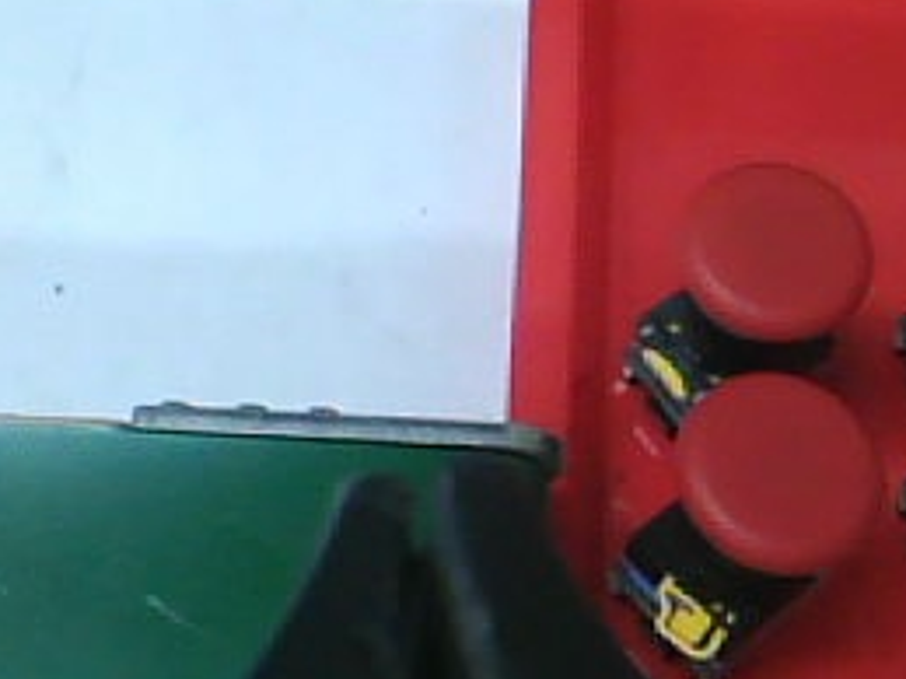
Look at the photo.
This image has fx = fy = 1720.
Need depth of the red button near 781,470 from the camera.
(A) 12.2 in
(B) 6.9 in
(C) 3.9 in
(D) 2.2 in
A

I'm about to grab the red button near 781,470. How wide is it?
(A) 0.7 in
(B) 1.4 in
B

